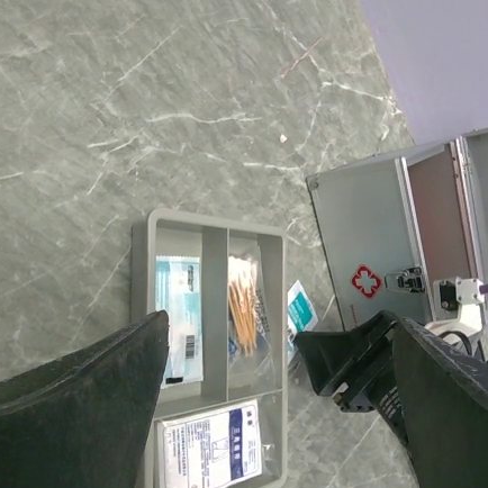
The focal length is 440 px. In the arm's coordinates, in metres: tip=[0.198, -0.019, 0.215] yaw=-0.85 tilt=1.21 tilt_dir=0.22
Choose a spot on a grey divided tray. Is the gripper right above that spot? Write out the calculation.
Grey divided tray: at (168, 233)
Going straight down, the gripper lands at: (35, 314)
Offset right in the picture ≈ 0.094 m
Offset up in the picture ≈ 0.065 m
Picture right, in the arm's axes = (cos(yaw), sin(yaw)) = (cos(-0.85), sin(-0.85)) = (0.660, -0.751)
Picture up, in the arm's axes = (-sin(yaw), cos(yaw)) = (0.751, 0.660)
Move = offset right × picture right + offset up × picture up = 0.094 × (0.660, -0.751) + 0.065 × (0.751, 0.660) = (0.111, -0.028) m
Target = tip + move = (0.198, -0.019) + (0.111, -0.028) = (0.309, -0.047) m
Length of the move = √(0.111² + (-0.028)²) = 0.114 m
Lined up (within 0.02 m)? 0.114 ≥ 0.02, so no
